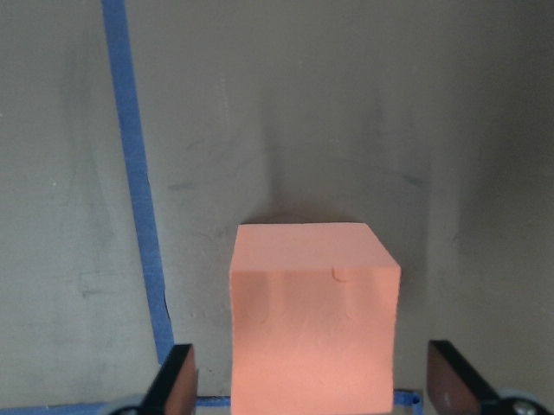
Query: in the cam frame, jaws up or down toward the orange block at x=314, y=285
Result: Up.
